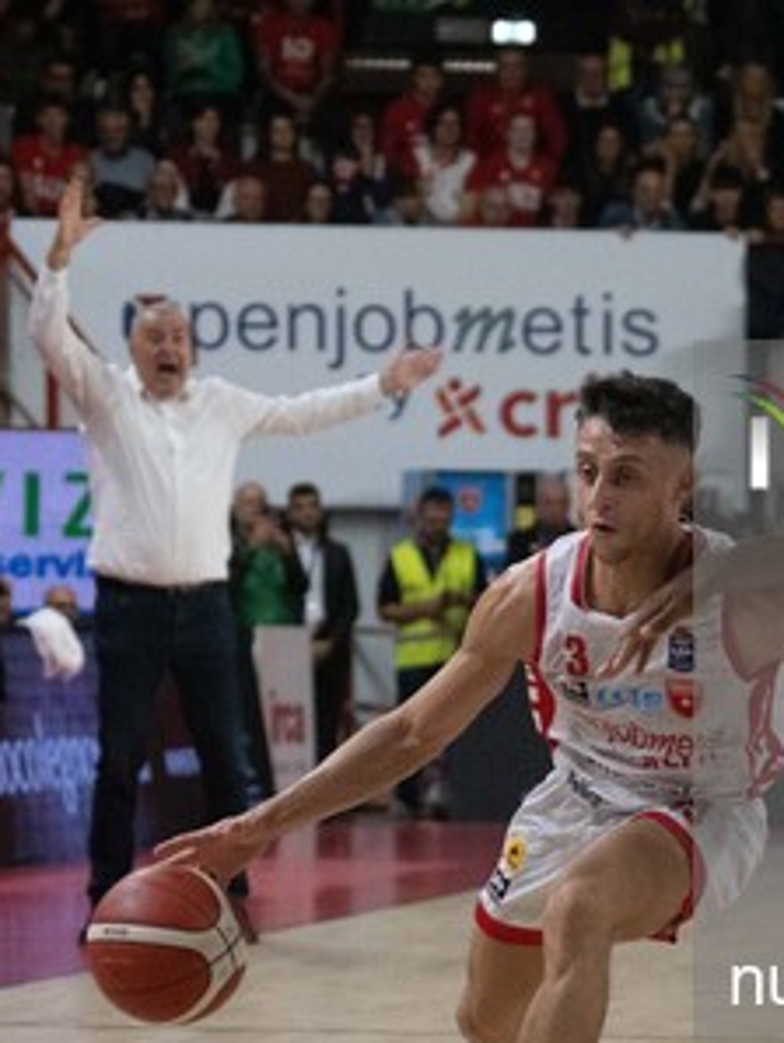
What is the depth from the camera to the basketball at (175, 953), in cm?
653.5
